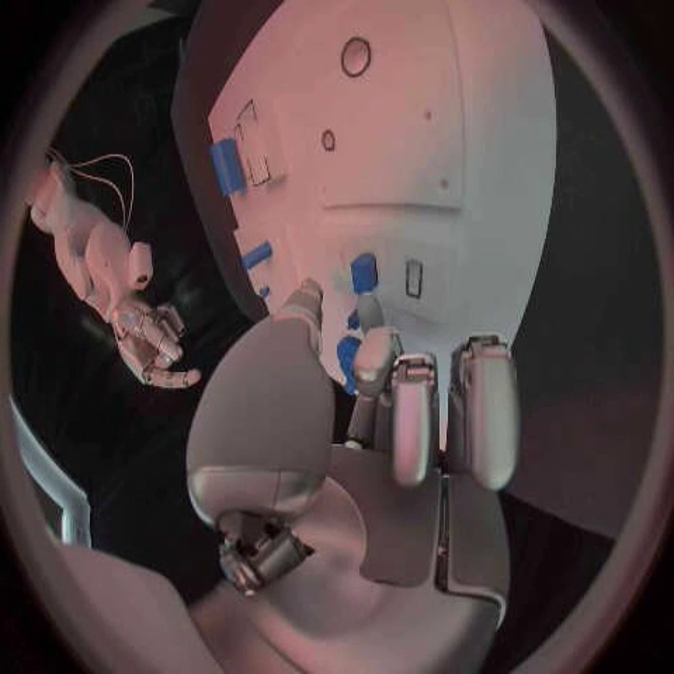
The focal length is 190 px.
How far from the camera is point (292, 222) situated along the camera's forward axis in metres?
0.182

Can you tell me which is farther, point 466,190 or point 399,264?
point 399,264

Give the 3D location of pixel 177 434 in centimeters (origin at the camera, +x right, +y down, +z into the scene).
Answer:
(-84.4, 40.0, 73.0)

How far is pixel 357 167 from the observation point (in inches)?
4.22

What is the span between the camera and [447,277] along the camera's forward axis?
11.1 cm

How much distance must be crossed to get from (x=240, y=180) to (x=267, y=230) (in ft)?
0.218

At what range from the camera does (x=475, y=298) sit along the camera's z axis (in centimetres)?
10.4

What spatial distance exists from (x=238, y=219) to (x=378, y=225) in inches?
9.98

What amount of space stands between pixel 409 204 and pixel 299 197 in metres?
0.105

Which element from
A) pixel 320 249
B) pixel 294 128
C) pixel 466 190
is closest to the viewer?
pixel 466 190

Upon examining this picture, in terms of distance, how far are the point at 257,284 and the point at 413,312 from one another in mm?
267

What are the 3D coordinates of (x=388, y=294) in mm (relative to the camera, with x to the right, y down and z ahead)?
(38, -28, 150)

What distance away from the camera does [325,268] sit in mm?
186

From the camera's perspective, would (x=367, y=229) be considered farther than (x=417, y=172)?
Yes

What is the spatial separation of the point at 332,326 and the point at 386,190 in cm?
15.5

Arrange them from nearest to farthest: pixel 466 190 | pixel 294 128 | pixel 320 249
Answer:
1. pixel 466 190
2. pixel 294 128
3. pixel 320 249

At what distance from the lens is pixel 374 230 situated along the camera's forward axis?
12.9 cm

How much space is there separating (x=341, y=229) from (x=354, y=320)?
0.071 m

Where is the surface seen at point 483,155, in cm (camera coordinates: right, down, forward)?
(7.2, -7.3, 6.2)

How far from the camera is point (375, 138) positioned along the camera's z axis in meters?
0.089

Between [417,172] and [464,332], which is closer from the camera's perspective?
[417,172]

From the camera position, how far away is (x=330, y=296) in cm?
20.7

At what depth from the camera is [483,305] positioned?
102 millimetres
